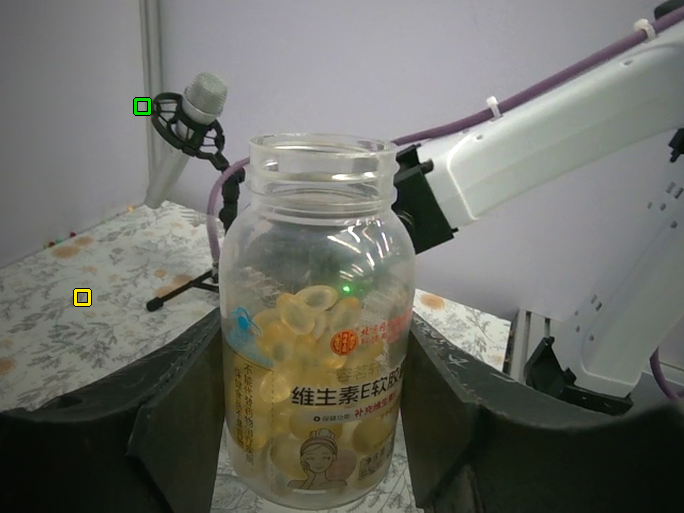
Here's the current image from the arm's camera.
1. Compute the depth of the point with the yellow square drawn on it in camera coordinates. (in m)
0.623 metres.
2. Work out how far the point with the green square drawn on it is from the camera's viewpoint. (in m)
0.846 metres.
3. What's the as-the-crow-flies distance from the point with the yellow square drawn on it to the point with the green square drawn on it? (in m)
0.407 metres.
